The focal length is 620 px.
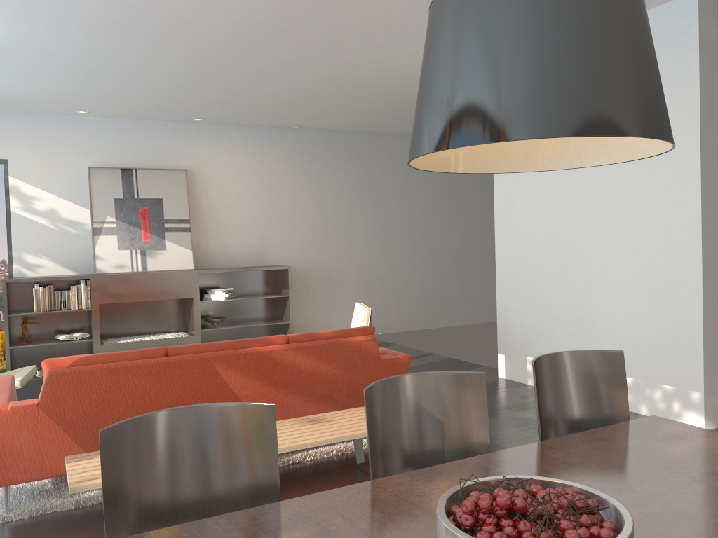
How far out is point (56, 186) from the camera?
767 cm

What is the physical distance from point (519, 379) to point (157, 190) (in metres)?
5.05

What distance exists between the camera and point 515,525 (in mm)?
1388

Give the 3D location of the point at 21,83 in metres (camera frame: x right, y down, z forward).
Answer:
(-3.38, -1.81, 6.23)

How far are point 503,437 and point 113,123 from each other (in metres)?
6.25

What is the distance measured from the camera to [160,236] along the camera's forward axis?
7970 millimetres

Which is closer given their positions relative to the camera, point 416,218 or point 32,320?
point 32,320

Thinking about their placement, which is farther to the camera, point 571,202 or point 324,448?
point 571,202

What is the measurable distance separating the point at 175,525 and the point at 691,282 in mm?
4096

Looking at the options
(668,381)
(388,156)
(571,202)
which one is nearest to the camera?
(668,381)

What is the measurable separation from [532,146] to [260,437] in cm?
112

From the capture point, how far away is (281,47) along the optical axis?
536 cm

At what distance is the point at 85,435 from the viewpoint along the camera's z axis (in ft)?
11.3

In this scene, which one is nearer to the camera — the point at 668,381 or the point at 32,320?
the point at 668,381

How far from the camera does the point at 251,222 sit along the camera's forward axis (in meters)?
8.83

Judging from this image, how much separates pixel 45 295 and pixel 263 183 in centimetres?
325

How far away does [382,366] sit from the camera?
14.1ft

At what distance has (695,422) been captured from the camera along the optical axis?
14.9ft

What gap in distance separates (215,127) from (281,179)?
1.17 m

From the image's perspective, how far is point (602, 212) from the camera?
5211 mm

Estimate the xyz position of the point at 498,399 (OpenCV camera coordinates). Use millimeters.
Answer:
(1242, 1216, 5550)

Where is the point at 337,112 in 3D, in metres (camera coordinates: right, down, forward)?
(-0.28, -1.96, 8.06)

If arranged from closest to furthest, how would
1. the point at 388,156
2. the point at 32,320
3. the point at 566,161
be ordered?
the point at 566,161
the point at 32,320
the point at 388,156
